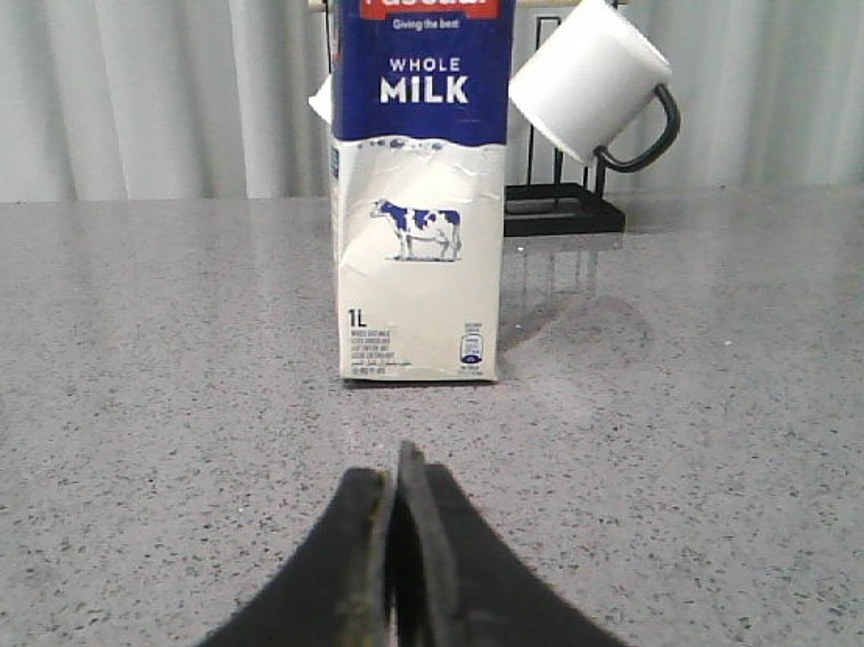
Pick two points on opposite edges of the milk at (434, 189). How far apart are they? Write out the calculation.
Actual span ≈ 7.1 cm
Endpoints: (333, 188), (503, 191)
Apparent span = √((503 - 333)² + (191 - 188)²) = 170 px
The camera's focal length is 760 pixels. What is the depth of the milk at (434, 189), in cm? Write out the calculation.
Distance from the camera = focal length · actual span / apparent span = 760 · 7.1 / 170 = 31.7 cm
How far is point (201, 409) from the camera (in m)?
0.341
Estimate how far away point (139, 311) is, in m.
0.465
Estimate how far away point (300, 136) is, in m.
0.749
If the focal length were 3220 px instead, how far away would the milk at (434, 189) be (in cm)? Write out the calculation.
Distance from the camera = focal length · actual span / apparent span = 3220 · 7.1 / 170 = 134.5 cm
